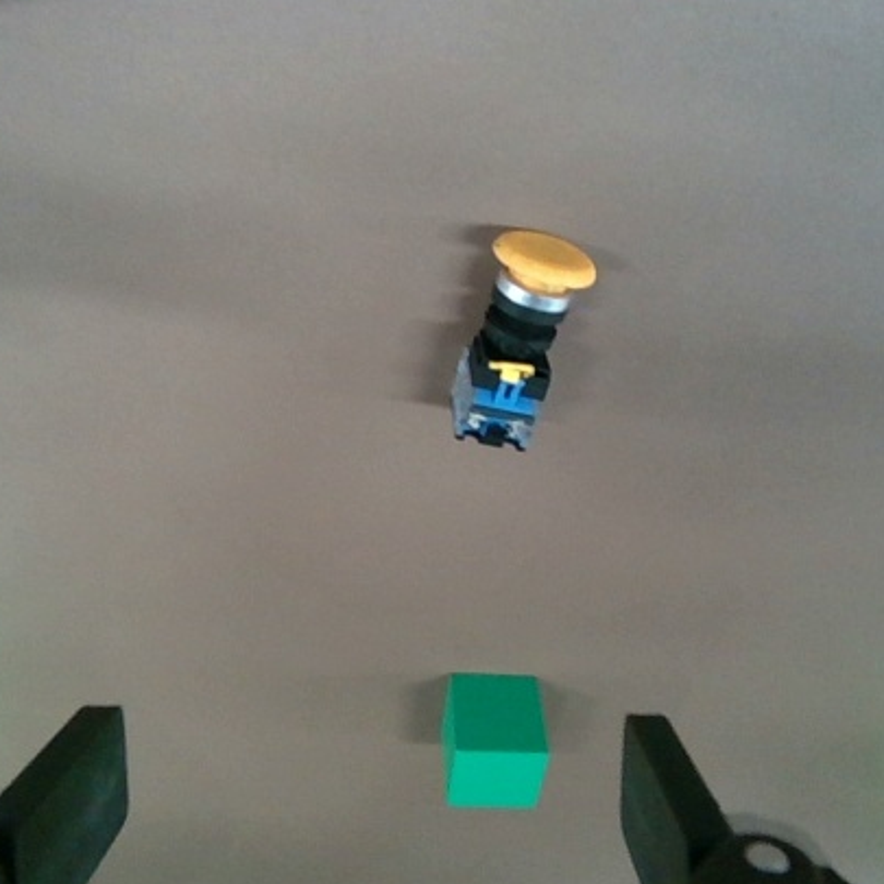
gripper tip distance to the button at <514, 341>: 18.5 cm
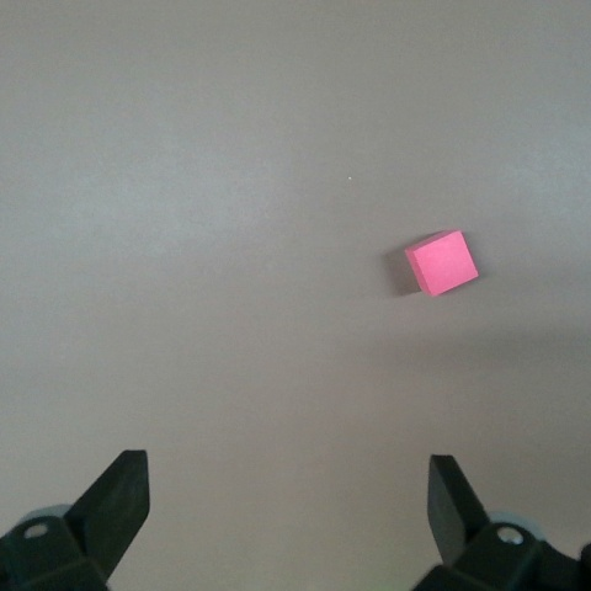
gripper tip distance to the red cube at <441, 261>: 43.1 cm
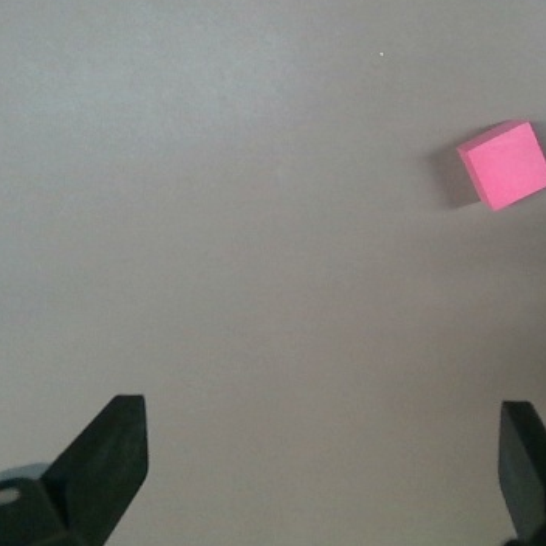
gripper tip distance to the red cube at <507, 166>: 39.7 cm
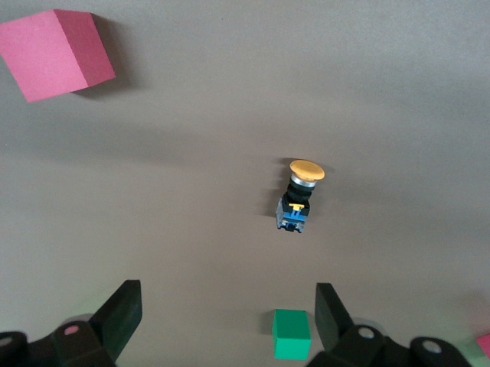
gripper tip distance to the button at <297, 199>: 18.5 cm
